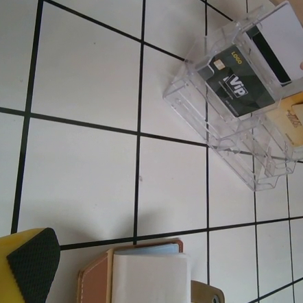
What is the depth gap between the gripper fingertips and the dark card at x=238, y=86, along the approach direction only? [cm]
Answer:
23.1
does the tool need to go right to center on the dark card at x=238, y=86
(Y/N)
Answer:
Y
